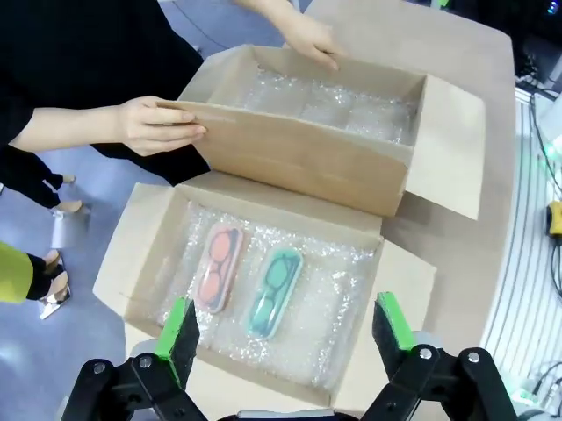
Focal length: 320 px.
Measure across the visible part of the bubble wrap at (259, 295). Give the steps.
True size: about 23.3 cm
Edges: (241, 360), (279, 229)
Size in pixels = sqrt((279 - 241)^2 + (360 - 229)^2) = 136 px
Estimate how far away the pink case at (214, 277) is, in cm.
56.4
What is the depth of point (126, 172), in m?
1.81
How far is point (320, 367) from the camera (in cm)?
45.3
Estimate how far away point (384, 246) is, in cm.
44.5
